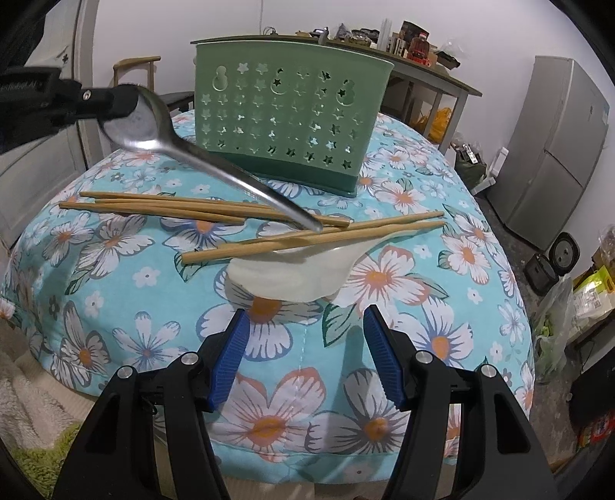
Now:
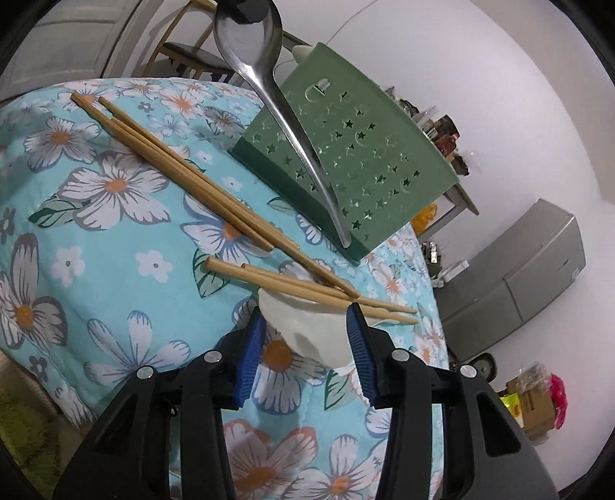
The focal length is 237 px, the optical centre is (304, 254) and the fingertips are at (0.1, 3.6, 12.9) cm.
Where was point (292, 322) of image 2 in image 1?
[273, 275]
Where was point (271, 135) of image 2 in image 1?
[214, 133]
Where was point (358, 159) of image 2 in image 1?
[289, 105]
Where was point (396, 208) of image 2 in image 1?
[351, 125]
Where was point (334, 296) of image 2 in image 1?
[320, 234]
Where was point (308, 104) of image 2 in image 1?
[221, 93]
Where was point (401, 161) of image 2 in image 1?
[325, 82]
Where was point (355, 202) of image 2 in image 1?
[312, 141]
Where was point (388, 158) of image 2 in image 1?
[312, 88]
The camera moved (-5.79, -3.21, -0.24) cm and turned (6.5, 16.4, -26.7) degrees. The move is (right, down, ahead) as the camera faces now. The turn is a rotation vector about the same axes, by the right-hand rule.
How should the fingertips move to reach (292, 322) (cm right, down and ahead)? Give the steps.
Match in image 1: (273, 275)
Lens distortion: small
Corrected for the turn = (273, 275) rotated by (-6.5, -16.4, 26.7) degrees = (187, 270)
Shift in x = 187 − 292 = -105 px
Pixels from centre = 187 − 304 = -117 px
Depth = (focal length × move right − pixels from centre × move ahead) ÷ shift = (237 × (-5.79) − (-117) × (-0.24)) ÷ (-105) = (-1372.23 − 28.08) ÷ (-105) = -1400.31 ÷ (-105) = 13.3 cm
Right of the camera ≈ -0.7 cm
Down from the camera ≈ 4.0 cm
Offset = (right, down, depth) − fingertips = (-0.7, 4.0, 13.3) − (0.1, 3.6, 12.9) = (-0.8, 0.4, 0.4) cm
Would closing now pinch that exact spot? yes
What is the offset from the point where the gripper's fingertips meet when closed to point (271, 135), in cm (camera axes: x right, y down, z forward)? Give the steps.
Match in image 1: (214, 133)
Lens distortion: large, but it has little effect on this depth
Corrected for the turn = (214, 133) rotated by (-6.5, -16.4, 26.7) degrees = (203, 108)
Shift in x = 203 − 271 = -68 px
Pixels from centre = 203 − 304 = -101 px
Depth = (focal length × move right − pixels from centre × move ahead) ÷ shift = (237 × (-5.79) − (-101) × (-0.24)) ÷ (-68) = (-1372.23 − 24.24) ÷ (-68) = -1396.47 ÷ (-68) = 20.5 cm
Right of the camera ≈ -3.1 cm
Down from the camera ≈ -11.4 cm
Offset = (right, down, depth) − fingertips = (-3.1, -11.4, 20.5) − (0.1, 3.6, 12.9) = (-3.2, -15.0, 7.6) cm
Would closing now pinch that exact spot? no
